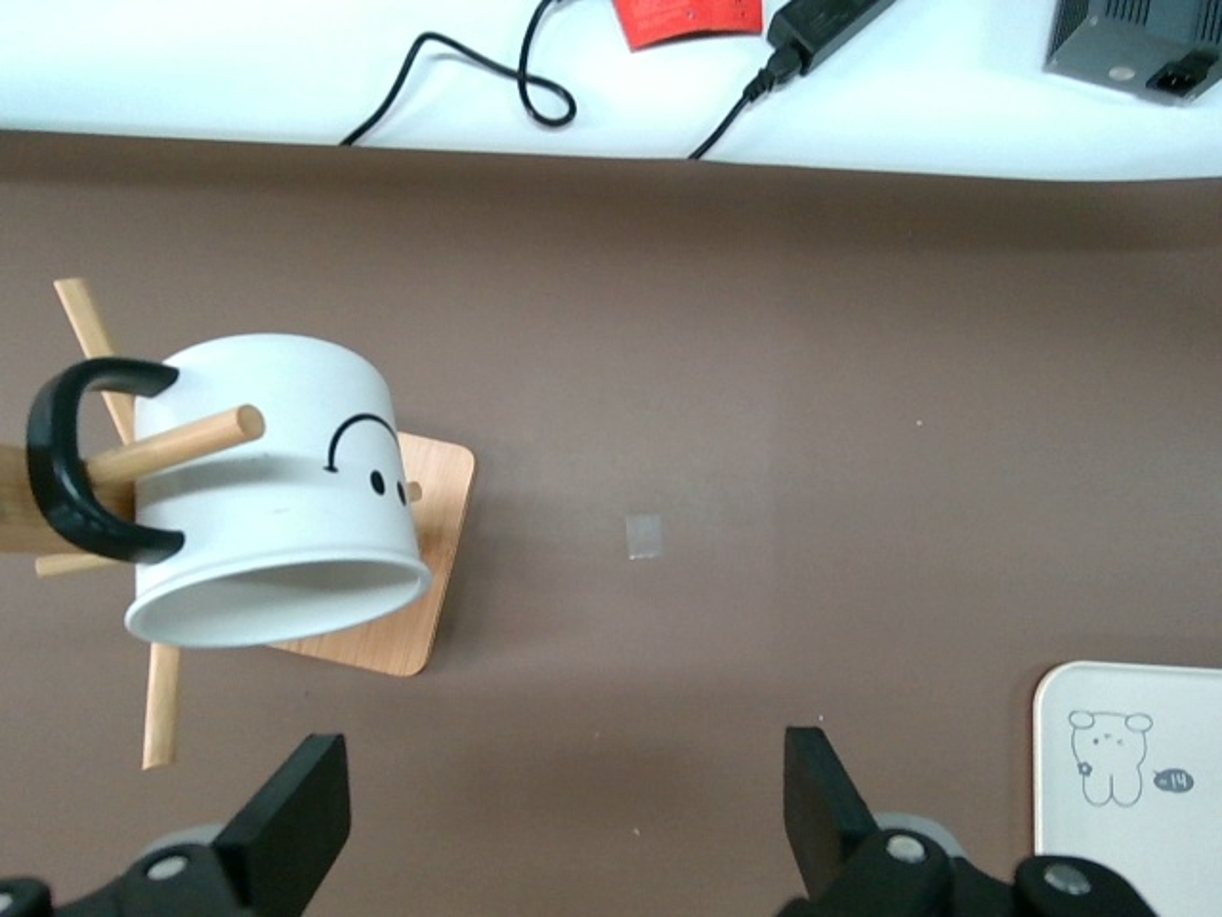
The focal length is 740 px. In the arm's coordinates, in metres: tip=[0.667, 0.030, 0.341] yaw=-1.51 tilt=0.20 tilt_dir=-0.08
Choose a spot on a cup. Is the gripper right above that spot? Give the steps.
Cup: pixel (273, 539)
Going straight down, the gripper lands at: (590, 614)
Error right in the picture ≈ -0.089 m
Error up in the picture ≈ 0.049 m
Picture right, in the arm's axes = (cos(yaw), sin(yaw)) = (cos(-1.51), sin(-1.51)) = (0.061, -0.998)
Picture up, in the arm's axes = (-sin(yaw), cos(yaw)) = (0.998, 0.061)
Move = error right * picture right + error up * picture up = -0.089 * (0.061, -0.998) + 0.049 * (0.998, 0.061) = (0.043, 0.092) m
Target = tip + move = (0.667, 0.030) + (0.043, 0.092) = (0.710, 0.122) m
Length of the move = sqrt(0.043^2 + 0.092^2) = 0.102 m
Lined up (within 0.02 m)? 0.102 >= 0.02, so no
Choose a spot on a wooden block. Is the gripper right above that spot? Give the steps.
Wooden block: pixel (392, 644)
Going straight down, the gripper lands at: (590, 614)
Error right in the picture ≈ -0.134 m
Error up in the picture ≈ -0.017 m
Picture right, in the arm's axes = (cos(yaw), sin(yaw)) = (cos(-1.51), sin(-1.51)) = (0.061, -0.998)
Picture up, in the arm's axes = (-sin(yaw), cos(yaw)) = (0.998, 0.061)
Move = error right * picture right + error up * picture up = -0.134 * (0.061, -0.998) + (-0.017) * (0.998, 0.061) = (-0.025, 0.133) m
Target = tip + move = (0.667, 0.030) + (-0.025, 0.133) = (0.642, 0.163) m
Length of the move = sqrt((-0.025)^2 + 0.133^2) = 0.135 m
Lined up (within 0.02 m)? 0.135 >= 0.02, so no
